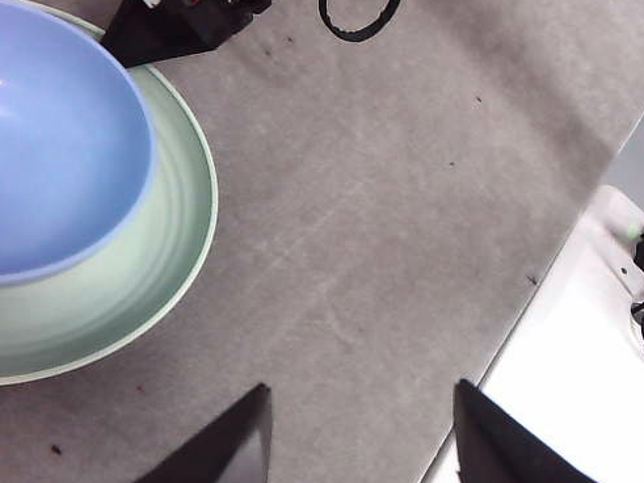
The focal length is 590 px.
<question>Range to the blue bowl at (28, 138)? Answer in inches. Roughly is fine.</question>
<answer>approximately 12 inches</answer>
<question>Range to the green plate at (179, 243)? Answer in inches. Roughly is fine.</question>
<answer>approximately 13 inches</answer>
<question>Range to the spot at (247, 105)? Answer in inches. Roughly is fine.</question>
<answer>approximately 15 inches</answer>
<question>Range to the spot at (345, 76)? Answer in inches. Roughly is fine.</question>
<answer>approximately 17 inches</answer>
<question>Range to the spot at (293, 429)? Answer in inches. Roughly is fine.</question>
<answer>approximately 12 inches</answer>
